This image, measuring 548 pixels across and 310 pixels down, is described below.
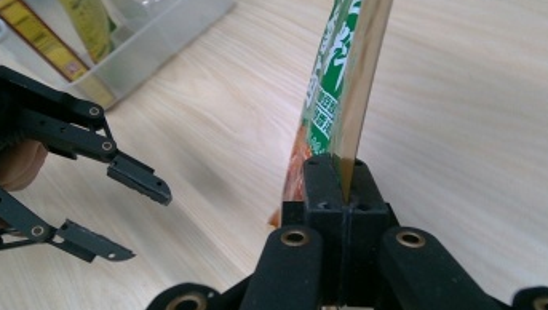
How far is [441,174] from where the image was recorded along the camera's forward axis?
0.240 m

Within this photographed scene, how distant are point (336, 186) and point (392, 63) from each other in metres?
0.257

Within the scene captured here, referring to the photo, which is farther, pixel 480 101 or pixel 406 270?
pixel 480 101

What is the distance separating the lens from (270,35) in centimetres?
37.6

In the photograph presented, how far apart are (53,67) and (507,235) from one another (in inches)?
15.27

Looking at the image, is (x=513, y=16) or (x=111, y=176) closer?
(x=111, y=176)

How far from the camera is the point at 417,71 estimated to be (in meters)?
0.297

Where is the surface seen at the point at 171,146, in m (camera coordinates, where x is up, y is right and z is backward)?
(0.008, -0.094, -0.328)

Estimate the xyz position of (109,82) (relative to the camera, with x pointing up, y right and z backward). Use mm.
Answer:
(72, -163, -355)

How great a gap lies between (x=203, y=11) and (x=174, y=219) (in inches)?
9.38

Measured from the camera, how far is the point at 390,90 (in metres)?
0.293

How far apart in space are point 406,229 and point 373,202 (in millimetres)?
10

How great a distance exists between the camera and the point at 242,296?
0.211 ft

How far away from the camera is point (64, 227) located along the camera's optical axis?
0.606 ft

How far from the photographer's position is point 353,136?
0.087 m

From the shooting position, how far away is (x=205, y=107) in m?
0.343

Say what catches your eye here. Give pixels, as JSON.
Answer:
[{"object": "packet", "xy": [347, 66]}]

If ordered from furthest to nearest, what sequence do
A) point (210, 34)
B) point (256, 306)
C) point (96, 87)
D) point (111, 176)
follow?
point (210, 34) > point (96, 87) > point (111, 176) > point (256, 306)
